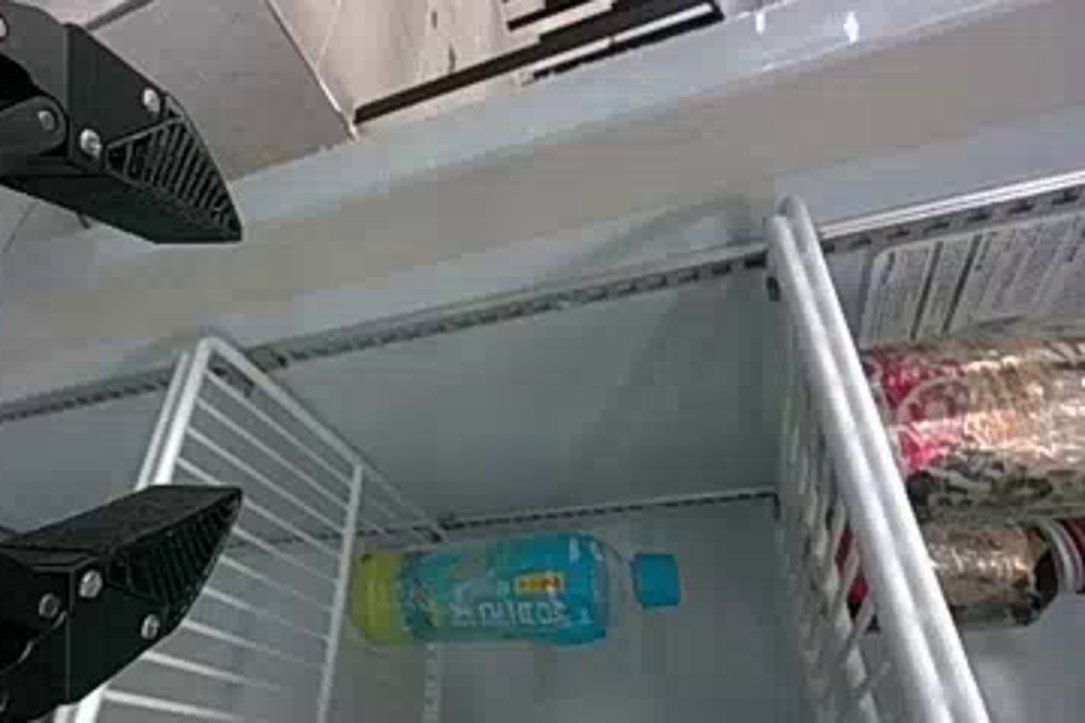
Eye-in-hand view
Input: Is the width of the blue-capped bottle too great for fingers that open to 100 millimeters?
(a) No (b) Yes
Output: a
Input: For moving the fridge seen at <553, 293> to the cap seen at <655, 570>, state the direction in the image: up or down.
(a) down (b) up
Output: a
Input: To get the fridge seen at <553, 293> to the blue-capped bottle, which way does it have to go in the frame: down or up?
(a) down (b) up
Output: a
